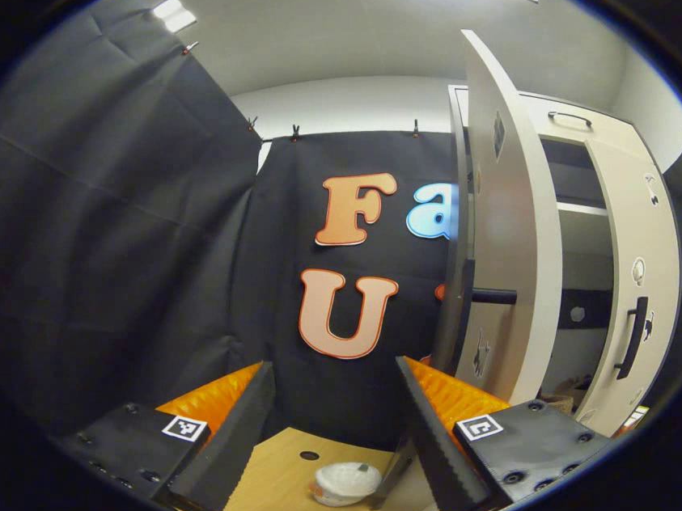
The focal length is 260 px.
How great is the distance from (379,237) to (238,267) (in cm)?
51.3

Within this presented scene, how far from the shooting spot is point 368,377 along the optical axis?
782 millimetres

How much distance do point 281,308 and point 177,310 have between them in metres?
0.38

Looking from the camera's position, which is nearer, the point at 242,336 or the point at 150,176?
the point at 150,176

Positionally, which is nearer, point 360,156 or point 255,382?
point 255,382

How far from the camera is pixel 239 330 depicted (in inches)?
33.08

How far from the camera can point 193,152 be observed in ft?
2.08

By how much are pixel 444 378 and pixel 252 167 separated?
1084 mm

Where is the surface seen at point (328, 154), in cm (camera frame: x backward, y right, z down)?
(-99.8, -5.2, -47.6)

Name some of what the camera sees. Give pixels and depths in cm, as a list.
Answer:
- black wall cloth (141,234): 50.2 cm

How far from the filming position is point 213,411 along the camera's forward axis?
85 mm

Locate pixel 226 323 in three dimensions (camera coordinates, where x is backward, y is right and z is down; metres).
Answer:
(-0.812, -0.397, 0.273)

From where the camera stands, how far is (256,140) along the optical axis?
995 mm

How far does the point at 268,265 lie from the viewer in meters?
0.92

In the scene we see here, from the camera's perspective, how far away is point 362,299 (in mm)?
821

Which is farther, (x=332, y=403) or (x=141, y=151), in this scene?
(x=332, y=403)

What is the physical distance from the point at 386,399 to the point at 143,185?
3.366 feet

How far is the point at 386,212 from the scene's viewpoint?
863 millimetres
